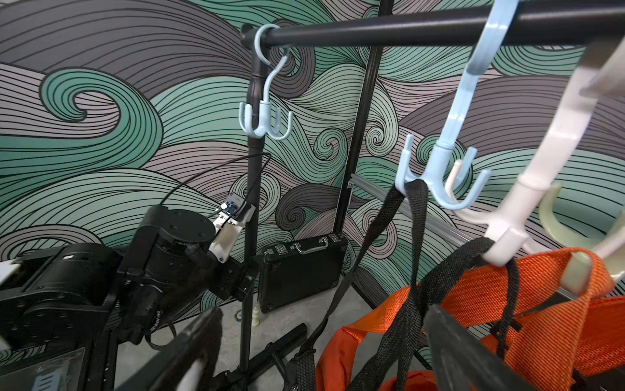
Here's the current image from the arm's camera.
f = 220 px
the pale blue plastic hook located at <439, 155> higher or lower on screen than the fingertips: higher
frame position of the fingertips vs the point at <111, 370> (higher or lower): higher
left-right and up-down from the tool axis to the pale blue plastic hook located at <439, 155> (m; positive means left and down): [-0.094, -0.035]
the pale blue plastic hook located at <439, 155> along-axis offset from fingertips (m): 0.104
